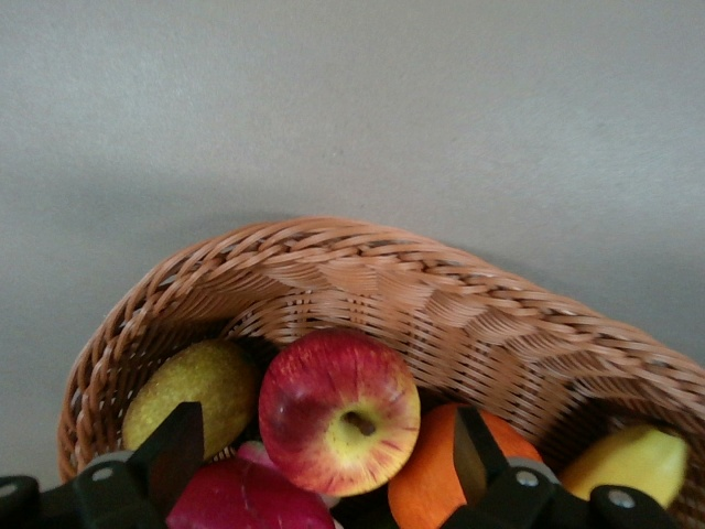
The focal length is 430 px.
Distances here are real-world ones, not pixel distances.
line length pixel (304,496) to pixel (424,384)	0.083m
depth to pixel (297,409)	0.167m
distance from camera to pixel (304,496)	0.185m
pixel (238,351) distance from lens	0.201m
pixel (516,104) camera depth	0.211m
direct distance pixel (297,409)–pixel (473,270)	0.087m
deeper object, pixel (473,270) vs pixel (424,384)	pixel (424,384)
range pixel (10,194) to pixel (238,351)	0.166m
